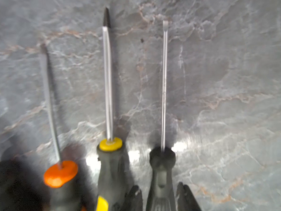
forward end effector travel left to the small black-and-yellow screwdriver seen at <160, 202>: 0.6 cm
